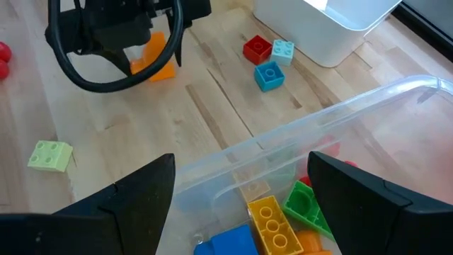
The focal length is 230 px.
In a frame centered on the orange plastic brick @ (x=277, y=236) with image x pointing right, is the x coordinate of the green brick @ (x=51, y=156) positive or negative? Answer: negative
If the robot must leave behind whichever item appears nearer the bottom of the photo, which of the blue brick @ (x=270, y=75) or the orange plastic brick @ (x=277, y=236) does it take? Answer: the blue brick
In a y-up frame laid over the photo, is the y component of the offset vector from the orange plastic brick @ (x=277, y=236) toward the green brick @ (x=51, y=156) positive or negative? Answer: positive
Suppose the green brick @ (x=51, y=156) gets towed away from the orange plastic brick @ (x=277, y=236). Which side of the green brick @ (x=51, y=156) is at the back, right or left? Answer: right
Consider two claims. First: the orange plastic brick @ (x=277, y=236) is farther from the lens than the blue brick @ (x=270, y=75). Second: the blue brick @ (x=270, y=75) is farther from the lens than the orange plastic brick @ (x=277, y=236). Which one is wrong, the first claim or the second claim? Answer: the first claim
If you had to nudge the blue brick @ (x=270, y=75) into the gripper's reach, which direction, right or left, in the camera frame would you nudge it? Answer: left
